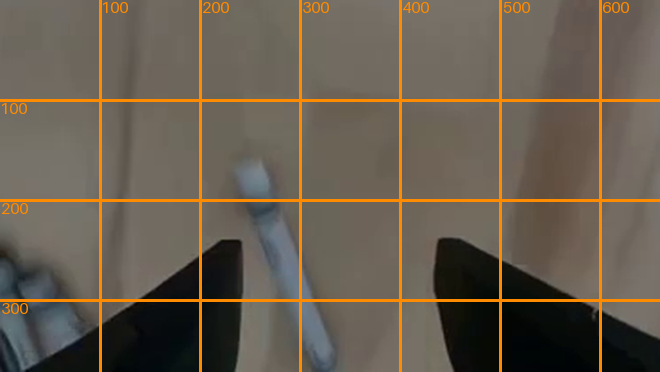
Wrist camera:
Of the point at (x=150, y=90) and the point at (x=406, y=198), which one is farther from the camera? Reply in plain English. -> I think the point at (x=406, y=198).
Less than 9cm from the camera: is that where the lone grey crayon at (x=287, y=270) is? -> no
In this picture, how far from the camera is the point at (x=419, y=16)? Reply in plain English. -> Close to 15.6cm.
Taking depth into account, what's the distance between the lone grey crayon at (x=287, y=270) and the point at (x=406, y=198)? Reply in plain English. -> Best guess: 4.2cm.
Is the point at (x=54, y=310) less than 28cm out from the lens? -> yes
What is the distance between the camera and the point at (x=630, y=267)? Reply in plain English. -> Somewhere near 21.0cm.
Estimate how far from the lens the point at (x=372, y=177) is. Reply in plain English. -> Approximately 17.1cm.
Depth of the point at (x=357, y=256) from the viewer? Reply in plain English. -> Roughly 18.1cm from the viewpoint.
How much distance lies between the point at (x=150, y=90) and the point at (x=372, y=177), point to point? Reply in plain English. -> Just about 6.7cm.
